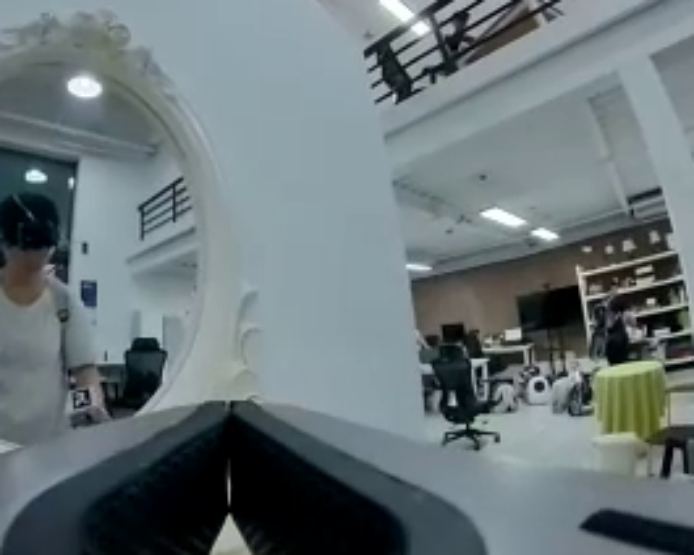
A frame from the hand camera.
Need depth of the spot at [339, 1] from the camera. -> Roughly 438.6 cm.
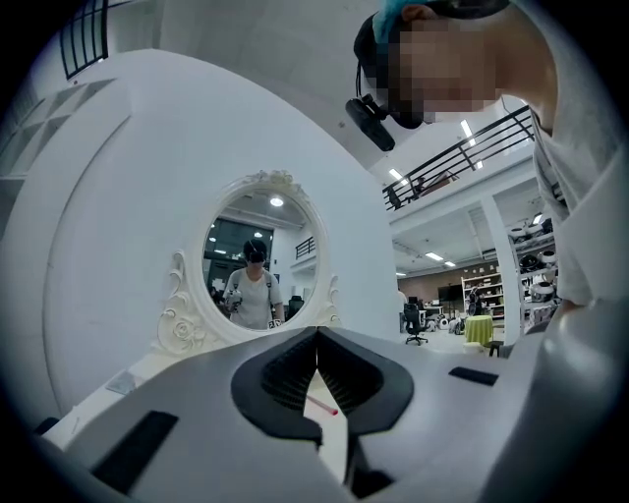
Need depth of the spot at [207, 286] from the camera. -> Roughly 40.0 cm.
